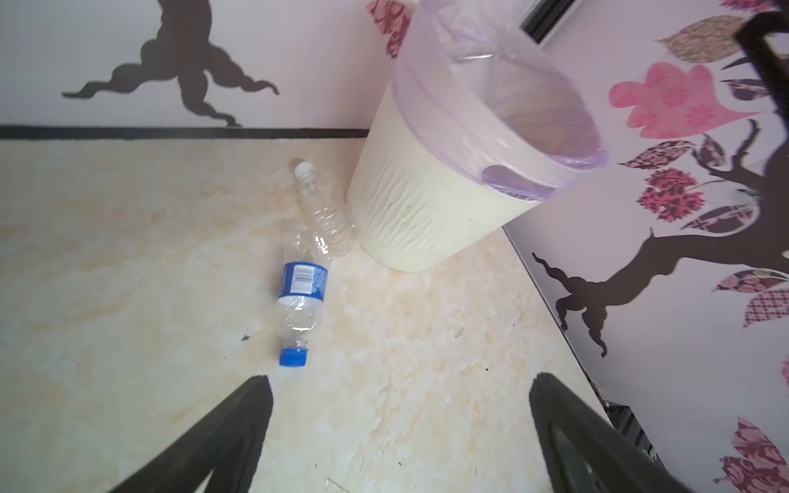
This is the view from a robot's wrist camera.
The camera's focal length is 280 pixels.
What is the distance that the fingertips are from the blue-capped bottle at (301, 298)? Answer in a sentence.
=> The gap is 27.4 cm.
